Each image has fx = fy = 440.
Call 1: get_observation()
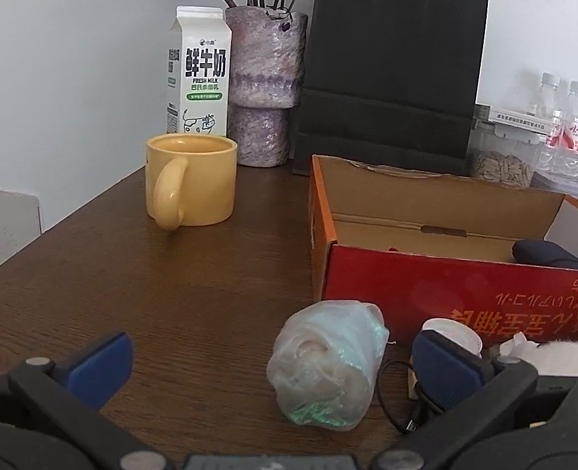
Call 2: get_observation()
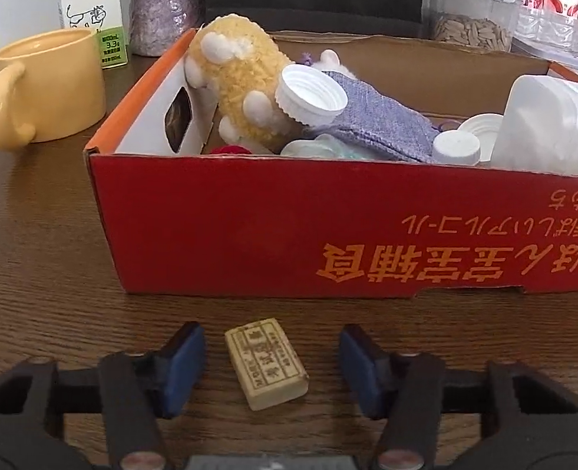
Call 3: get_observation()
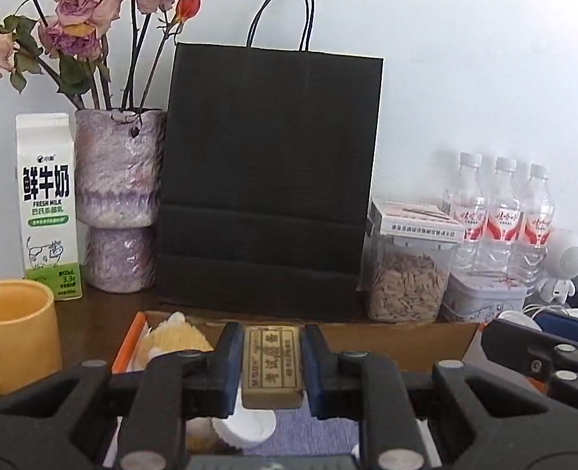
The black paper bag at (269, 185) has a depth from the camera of 20.6 inches.
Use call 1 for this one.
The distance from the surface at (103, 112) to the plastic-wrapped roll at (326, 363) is 29.4 inches.
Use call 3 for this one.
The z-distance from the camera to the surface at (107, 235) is 21.2 inches.
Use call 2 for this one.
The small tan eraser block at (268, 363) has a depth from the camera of 6.0 inches.
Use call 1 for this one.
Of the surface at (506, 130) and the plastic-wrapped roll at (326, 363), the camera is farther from the surface at (506, 130).
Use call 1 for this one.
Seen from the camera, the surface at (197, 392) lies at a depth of 9.1 inches.
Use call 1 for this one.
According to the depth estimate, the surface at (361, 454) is 8.0 inches from the camera.
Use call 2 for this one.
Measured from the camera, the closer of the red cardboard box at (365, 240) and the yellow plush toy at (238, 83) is the red cardboard box.
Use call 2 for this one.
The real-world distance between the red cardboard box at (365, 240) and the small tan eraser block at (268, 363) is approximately 2.3 inches.
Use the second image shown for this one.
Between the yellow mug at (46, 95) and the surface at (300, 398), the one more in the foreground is the surface at (300, 398).
